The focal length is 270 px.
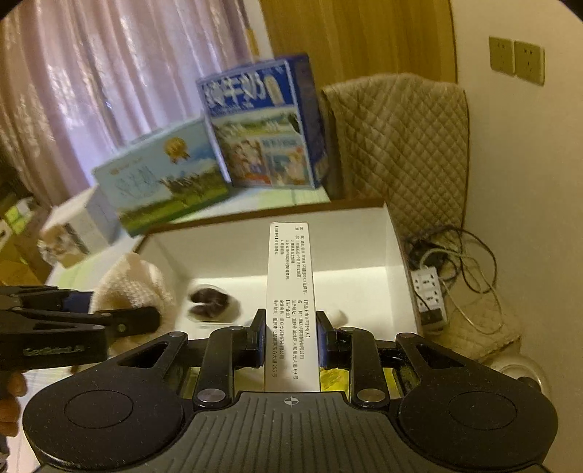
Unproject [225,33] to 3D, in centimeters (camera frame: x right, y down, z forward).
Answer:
(-31.1, -104.1, 96.7)

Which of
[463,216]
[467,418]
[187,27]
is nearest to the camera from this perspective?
[467,418]

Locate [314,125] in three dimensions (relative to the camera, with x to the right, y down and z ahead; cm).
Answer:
(4.8, -25.1, 50.0)

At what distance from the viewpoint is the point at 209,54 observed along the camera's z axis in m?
1.051

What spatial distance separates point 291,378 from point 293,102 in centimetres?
46.1

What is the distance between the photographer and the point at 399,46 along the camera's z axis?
490 mm

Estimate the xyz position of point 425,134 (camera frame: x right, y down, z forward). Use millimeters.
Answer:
(348, -301, 595)

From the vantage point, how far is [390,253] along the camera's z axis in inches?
12.50

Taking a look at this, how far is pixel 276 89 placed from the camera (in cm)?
42.7

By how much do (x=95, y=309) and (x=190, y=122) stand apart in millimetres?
446

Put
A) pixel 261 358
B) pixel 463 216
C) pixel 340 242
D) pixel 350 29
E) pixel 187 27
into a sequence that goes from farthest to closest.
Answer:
pixel 187 27 > pixel 463 216 > pixel 350 29 > pixel 340 242 > pixel 261 358

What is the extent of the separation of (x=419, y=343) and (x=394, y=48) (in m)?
0.701

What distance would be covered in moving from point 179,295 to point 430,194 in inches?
26.97

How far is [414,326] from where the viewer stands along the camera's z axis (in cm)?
19.2

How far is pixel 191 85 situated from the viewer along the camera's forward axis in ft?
3.781

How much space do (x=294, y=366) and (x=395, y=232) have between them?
204mm

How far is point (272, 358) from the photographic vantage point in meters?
0.108

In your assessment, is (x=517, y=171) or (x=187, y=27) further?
(x=187, y=27)

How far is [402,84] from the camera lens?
20.55 inches

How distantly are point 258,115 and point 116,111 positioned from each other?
3.938ft

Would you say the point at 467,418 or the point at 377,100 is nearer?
the point at 467,418

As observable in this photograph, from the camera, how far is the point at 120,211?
21.05 inches

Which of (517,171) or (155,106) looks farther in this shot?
(155,106)
